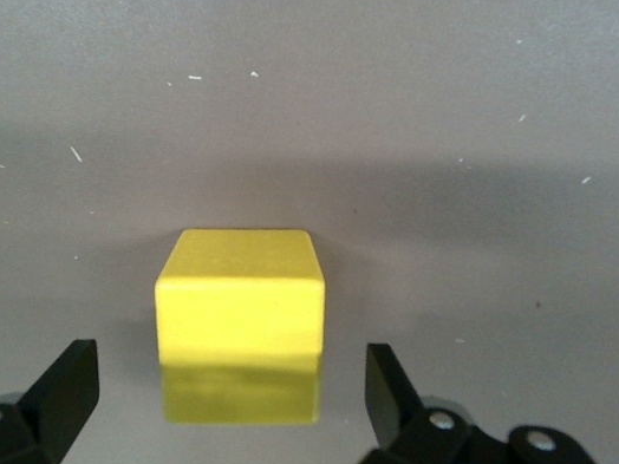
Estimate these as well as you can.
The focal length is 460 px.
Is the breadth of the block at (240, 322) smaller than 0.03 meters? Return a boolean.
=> false
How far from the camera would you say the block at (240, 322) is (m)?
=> 0.133
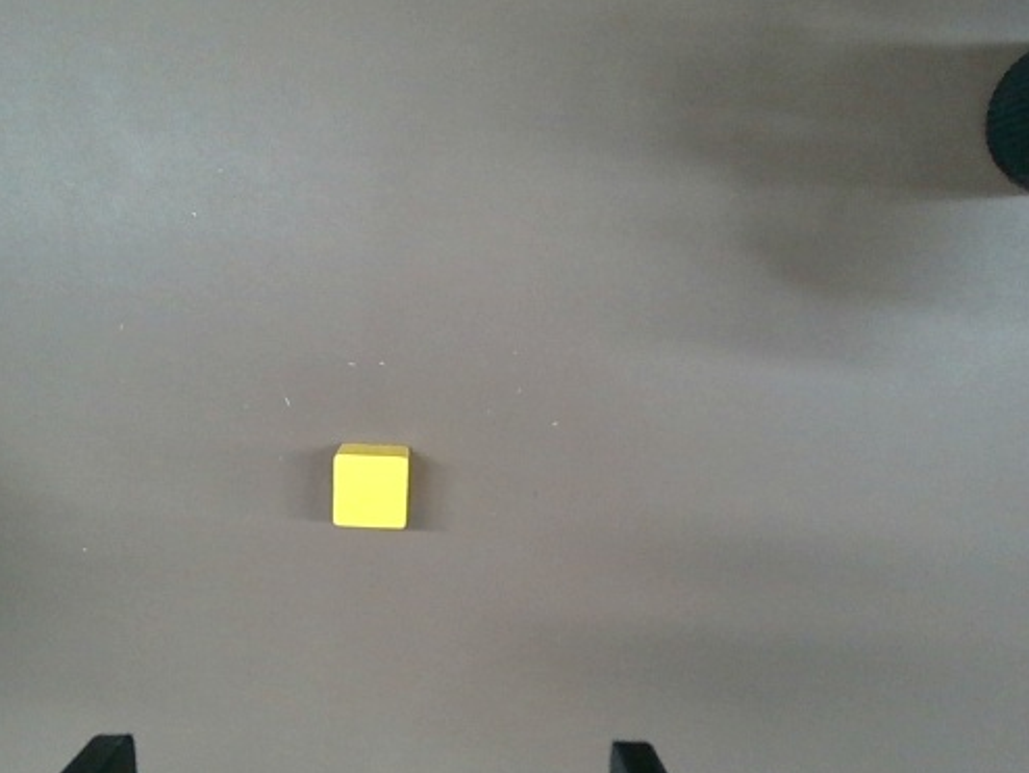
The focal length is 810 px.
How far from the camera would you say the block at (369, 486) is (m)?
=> 0.542
